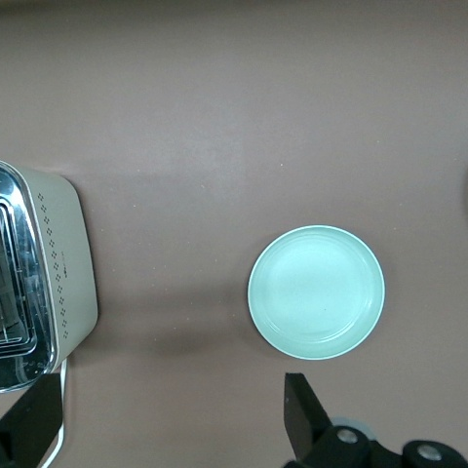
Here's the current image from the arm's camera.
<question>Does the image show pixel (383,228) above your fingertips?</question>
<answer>yes</answer>
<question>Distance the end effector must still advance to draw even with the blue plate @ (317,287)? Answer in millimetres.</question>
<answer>397</answer>
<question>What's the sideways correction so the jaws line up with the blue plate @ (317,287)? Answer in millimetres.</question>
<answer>right: 188</answer>
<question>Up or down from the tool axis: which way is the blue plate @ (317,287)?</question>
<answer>down</answer>
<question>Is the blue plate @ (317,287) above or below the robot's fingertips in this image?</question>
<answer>above</answer>
